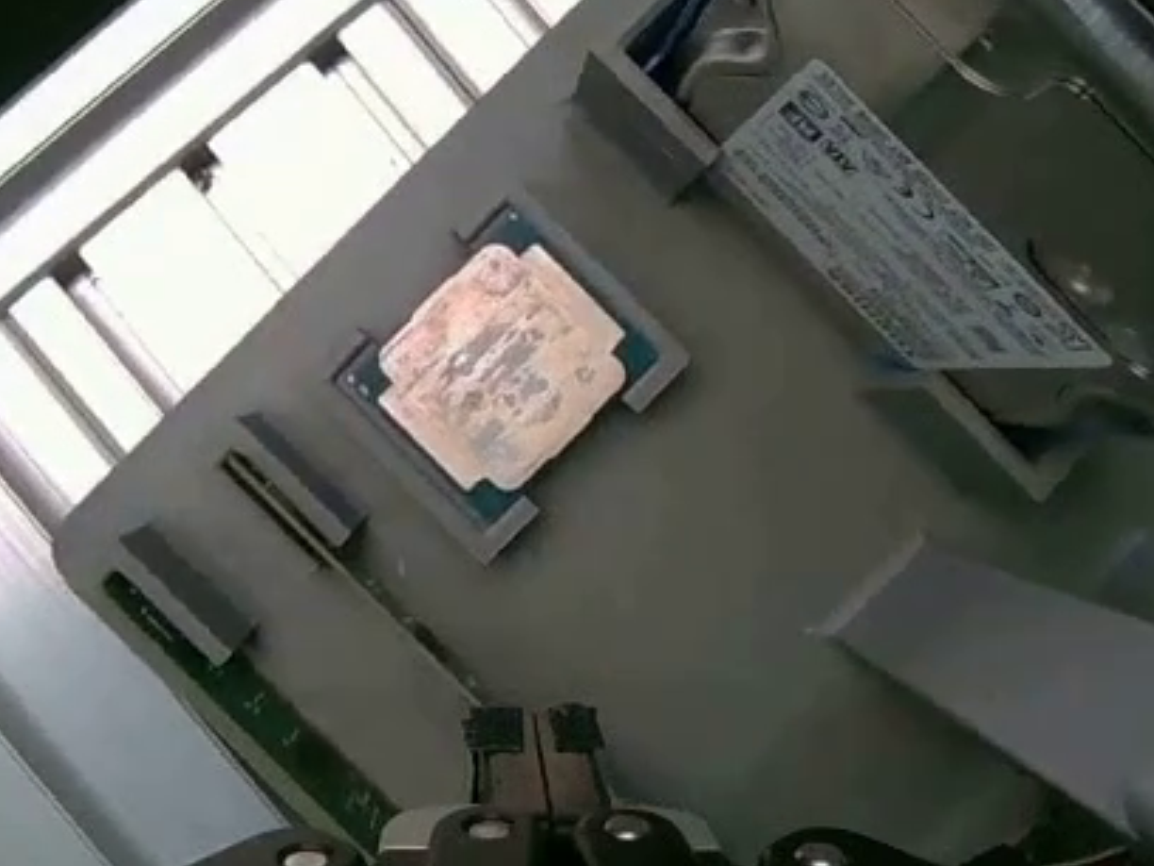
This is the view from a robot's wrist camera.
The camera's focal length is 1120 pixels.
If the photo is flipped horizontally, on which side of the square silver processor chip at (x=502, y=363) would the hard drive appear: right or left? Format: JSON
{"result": "left"}
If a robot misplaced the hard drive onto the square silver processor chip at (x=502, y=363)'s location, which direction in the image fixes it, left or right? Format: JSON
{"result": "right"}
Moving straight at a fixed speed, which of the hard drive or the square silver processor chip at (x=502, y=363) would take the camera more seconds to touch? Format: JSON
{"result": "the square silver processor chip"}
